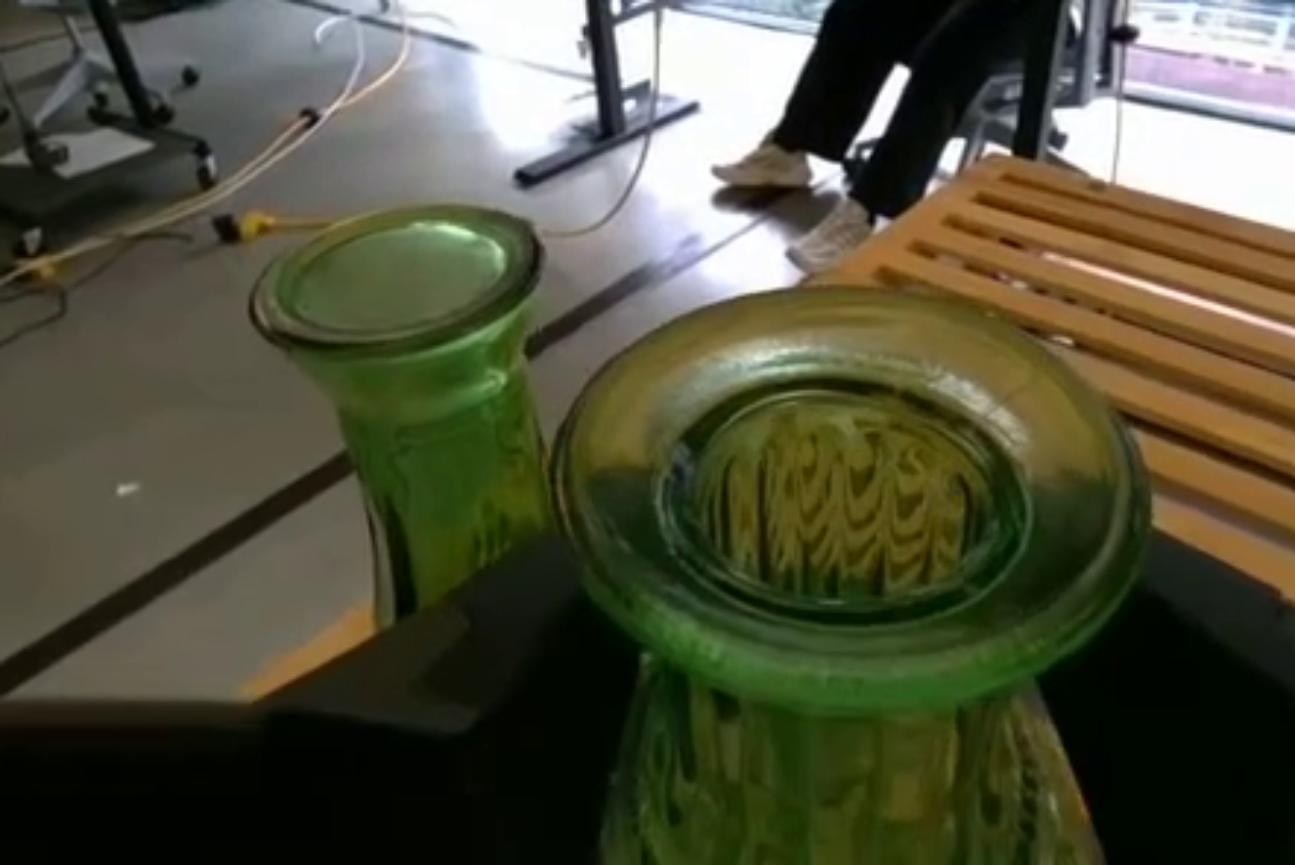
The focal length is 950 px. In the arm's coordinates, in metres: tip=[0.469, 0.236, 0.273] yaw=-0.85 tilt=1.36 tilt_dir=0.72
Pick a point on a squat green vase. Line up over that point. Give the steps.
Squat green vase: at (856, 508)
Going straight down, the gripper lands at: (825, 512)
Gap right in the picture ≈ 0.000 m
Gap up in the picture ≈ -0.023 m
Picture right, in the arm's axes = (cos(yaw), sin(yaw)) = (cos(-0.85), sin(-0.85)) = (0.660, -0.751)
Picture up, in the arm's axes = (-sin(yaw), cos(yaw)) = (0.751, 0.660)
Move = gap right * picture right + gap up * picture up = 0.000 * (0.660, -0.751) + (-0.023) * (0.751, 0.660) = (-0.017, -0.015) m
Target = tip + move = (0.469, 0.236) + (-0.017, -0.015) = (0.452, 0.221) m
Length of the move = sqrt((-0.017)^2 + (-0.015)^2) = 0.023 m
Already lined up (within 0.02 m)? 0.023 >= 0.02, so no
